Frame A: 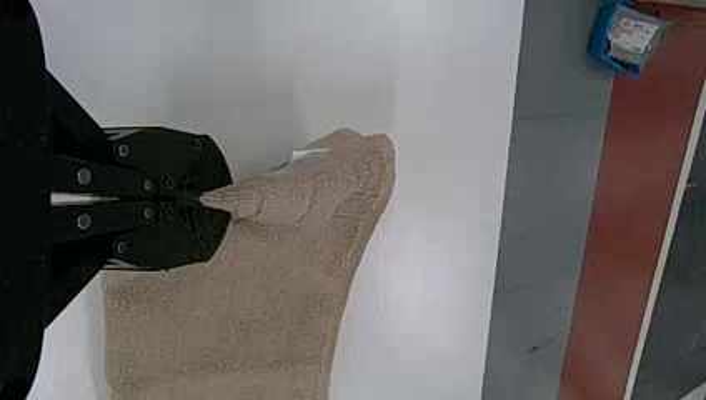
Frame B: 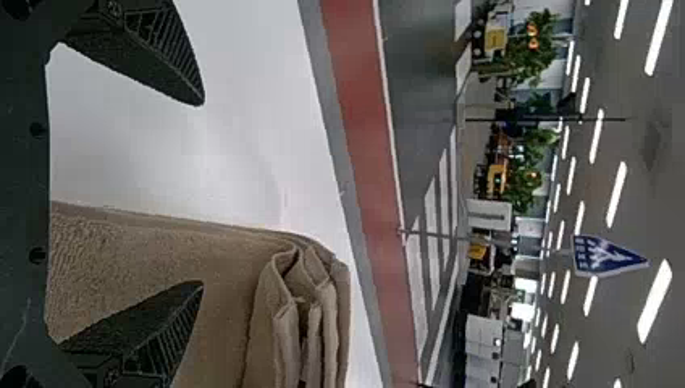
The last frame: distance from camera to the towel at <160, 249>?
9.2 inches
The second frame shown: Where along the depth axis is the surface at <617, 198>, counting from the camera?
198.7 inches
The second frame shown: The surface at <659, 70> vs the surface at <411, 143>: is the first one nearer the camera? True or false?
false
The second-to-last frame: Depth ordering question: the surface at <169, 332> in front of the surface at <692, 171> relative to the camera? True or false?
true
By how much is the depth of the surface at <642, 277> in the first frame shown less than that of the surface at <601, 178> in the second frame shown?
135.9 inches
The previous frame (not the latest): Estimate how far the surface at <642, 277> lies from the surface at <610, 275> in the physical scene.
15.2 inches
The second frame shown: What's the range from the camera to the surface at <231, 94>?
12.5 inches
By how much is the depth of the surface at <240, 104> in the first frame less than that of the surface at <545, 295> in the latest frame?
273.0 inches
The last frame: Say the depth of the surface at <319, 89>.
79.6 inches
